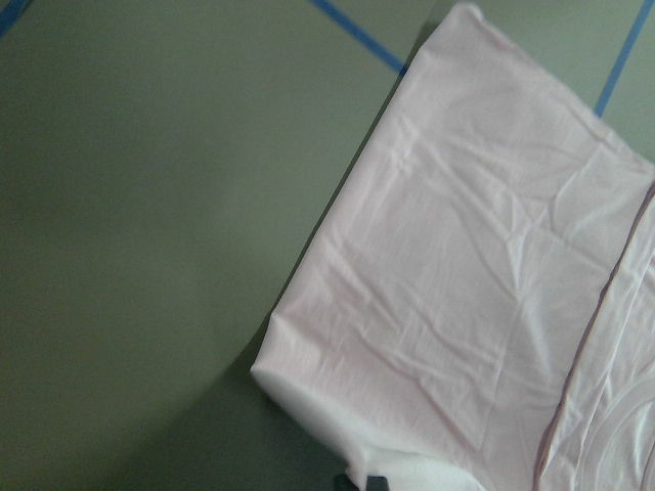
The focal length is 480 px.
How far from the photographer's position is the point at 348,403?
0.328 metres

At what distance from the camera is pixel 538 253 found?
387mm

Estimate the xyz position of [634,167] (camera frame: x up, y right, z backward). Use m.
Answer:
(0.073, 0.274, -0.426)

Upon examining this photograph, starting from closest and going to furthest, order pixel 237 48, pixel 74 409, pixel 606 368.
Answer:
pixel 74 409, pixel 237 48, pixel 606 368

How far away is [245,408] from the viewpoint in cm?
30.8

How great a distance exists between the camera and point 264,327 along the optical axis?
317 mm

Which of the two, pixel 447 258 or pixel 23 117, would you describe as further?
pixel 447 258

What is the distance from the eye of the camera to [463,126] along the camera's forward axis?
14.83 inches

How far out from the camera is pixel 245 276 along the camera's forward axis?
31.7cm

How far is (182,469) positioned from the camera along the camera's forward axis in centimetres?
29.4

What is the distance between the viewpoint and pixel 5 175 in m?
0.282

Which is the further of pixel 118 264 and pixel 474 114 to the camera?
pixel 474 114

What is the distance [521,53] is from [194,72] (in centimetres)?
26.8

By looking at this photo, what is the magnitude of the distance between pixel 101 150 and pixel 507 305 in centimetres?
31.2

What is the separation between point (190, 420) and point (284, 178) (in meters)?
0.170

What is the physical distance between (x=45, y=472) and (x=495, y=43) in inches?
17.35

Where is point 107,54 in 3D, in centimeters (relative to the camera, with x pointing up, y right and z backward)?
(12.5, -14.2, -30.6)

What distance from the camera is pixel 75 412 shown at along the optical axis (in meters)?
0.281

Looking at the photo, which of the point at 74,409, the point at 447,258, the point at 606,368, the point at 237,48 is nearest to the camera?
the point at 74,409

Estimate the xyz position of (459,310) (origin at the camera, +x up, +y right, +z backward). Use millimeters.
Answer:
(-47, 99, -362)

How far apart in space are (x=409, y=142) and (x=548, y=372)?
213 millimetres

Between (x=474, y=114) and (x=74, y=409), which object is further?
(x=474, y=114)

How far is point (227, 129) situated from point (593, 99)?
32.1cm
